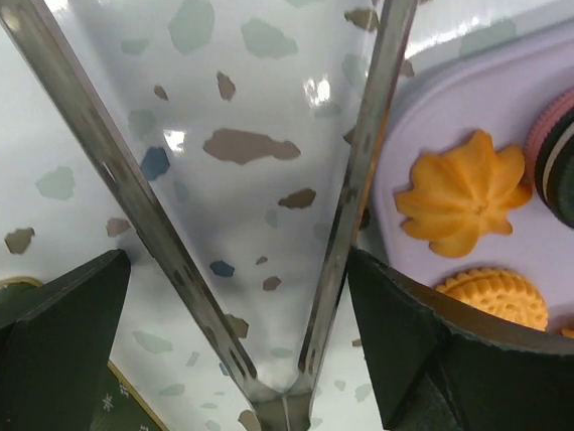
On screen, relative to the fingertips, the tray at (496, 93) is higher.
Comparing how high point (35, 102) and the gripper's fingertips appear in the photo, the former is higher.
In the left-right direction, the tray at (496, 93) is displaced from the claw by 0.080 m right.
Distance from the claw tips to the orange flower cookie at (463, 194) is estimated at 0.081 m.
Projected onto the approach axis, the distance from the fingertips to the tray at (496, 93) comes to 0.019 m.
